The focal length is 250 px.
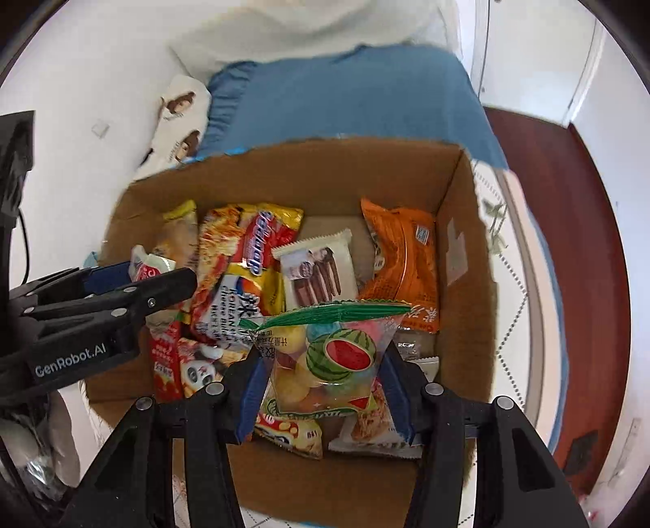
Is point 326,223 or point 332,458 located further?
point 326,223

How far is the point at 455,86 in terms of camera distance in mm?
545

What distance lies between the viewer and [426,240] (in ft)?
0.688

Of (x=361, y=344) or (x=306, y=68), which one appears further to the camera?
(x=306, y=68)

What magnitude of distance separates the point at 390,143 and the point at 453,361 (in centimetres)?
15.8

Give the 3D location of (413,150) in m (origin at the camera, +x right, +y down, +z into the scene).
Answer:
(0.064, -0.086, 0.149)

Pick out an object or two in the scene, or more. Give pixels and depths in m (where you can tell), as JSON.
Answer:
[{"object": "clear fruit candy bag", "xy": [329, 358]}, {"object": "open cardboard box", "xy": [463, 260], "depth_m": 0.153}]

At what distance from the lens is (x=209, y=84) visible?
975 mm

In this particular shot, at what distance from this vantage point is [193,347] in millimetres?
214

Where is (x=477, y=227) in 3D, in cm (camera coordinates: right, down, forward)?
(9.6, -2.8, 12.8)

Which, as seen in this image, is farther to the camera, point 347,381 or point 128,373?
point 128,373

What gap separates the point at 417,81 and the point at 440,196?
745 mm

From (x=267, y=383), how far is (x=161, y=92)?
1.531 meters

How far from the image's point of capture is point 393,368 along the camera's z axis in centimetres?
8.8

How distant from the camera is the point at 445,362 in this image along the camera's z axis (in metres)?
0.167

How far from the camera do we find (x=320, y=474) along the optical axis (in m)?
0.154

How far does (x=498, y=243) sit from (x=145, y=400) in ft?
0.944

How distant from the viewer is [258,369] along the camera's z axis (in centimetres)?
9.2
